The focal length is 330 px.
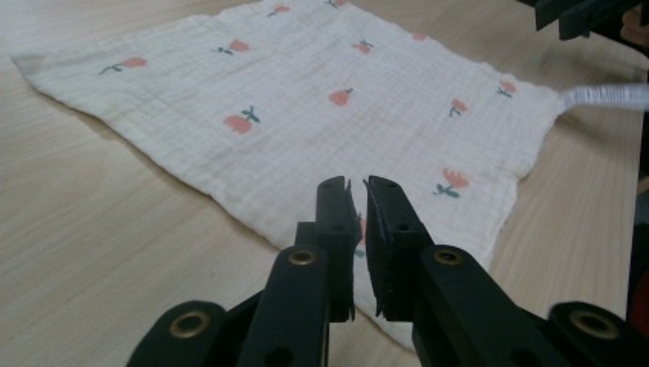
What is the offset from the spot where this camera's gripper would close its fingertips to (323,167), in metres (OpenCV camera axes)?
(-0.010, -0.017, 0.082)

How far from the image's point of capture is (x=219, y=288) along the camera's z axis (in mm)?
140

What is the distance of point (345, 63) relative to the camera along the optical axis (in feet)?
0.904

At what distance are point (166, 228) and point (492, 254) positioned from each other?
16.5 centimetres

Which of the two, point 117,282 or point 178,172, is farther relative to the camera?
point 178,172

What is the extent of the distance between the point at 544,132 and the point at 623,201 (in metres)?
0.071

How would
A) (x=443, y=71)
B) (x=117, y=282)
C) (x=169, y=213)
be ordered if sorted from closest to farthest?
(x=117, y=282)
(x=169, y=213)
(x=443, y=71)

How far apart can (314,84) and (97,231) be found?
6.59 inches

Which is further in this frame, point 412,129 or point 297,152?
point 412,129

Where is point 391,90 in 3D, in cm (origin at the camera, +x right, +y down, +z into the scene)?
(5.2, -7.3, 26.0)

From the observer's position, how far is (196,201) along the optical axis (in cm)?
16.6

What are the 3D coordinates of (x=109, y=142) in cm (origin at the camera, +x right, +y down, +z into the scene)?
(-11.6, -2.2, 17.8)

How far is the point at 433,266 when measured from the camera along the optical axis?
0.064 metres

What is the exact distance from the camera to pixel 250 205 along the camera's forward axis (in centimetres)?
16.9

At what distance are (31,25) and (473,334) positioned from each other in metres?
0.322

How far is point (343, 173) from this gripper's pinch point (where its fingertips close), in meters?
0.082

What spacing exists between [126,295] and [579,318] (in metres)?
0.145

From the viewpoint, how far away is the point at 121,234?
0.147 metres

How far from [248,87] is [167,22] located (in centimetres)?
10.7

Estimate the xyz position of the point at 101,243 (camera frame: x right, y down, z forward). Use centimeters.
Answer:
(-9.7, 2.6, 14.3)

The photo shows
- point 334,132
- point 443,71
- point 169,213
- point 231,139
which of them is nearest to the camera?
point 169,213

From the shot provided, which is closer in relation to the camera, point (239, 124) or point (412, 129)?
point (239, 124)

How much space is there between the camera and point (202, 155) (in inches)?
7.26

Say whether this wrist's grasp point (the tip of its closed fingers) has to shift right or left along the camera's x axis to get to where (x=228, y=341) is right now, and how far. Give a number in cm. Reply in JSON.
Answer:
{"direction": "left", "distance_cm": 2.5}

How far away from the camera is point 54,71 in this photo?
20.6 centimetres

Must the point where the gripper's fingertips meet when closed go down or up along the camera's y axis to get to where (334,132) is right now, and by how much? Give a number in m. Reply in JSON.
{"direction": "up", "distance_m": 0.041}

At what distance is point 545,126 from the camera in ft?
0.886
